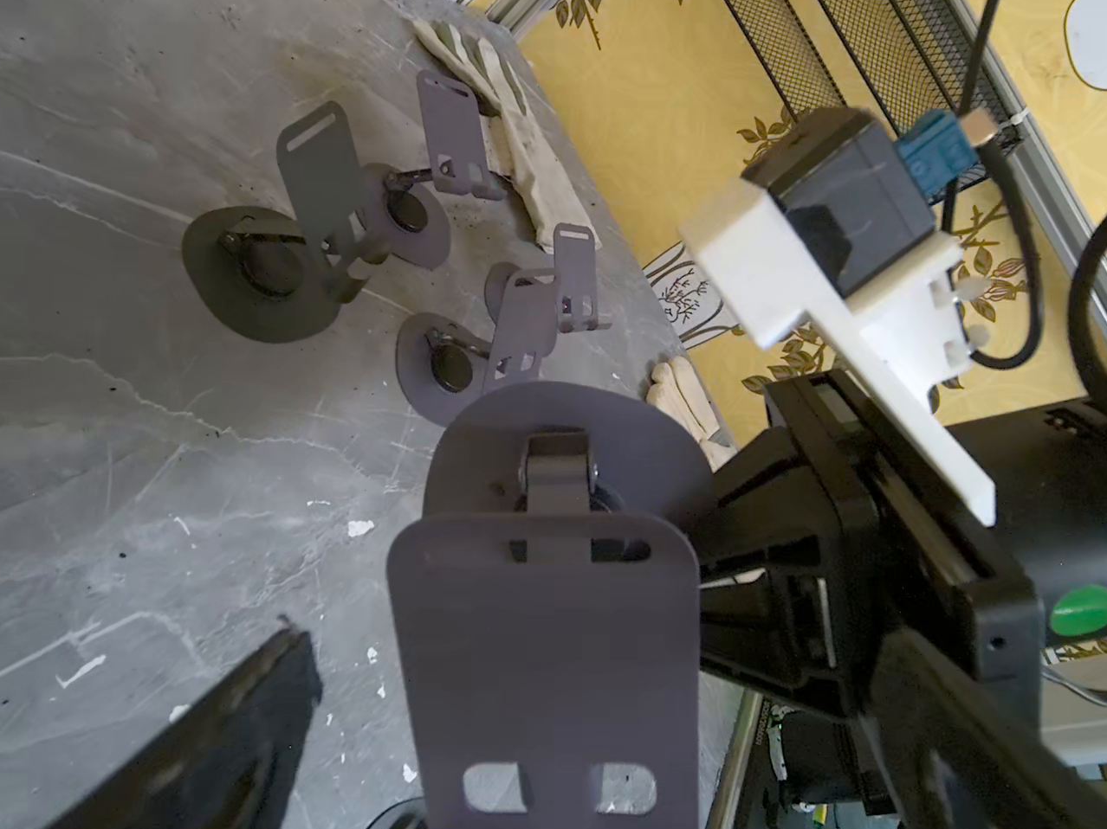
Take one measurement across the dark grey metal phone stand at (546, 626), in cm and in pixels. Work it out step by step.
True size ≈ 5.9 cm
Opposite edges: (395, 626), (697, 626)
Apparent size = 697 - 395 = 302 px
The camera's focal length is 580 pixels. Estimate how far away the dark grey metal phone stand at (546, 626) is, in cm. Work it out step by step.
Depth = focal length · true size / apparent size = 580 · 5.9 / 302 = 11.3 cm
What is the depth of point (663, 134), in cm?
74.2
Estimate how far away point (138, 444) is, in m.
0.253
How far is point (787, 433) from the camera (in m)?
0.176
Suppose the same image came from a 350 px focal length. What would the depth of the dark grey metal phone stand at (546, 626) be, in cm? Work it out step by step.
Depth = focal length · true size / apparent size = 350 · 5.9 / 302 = 6.8 cm
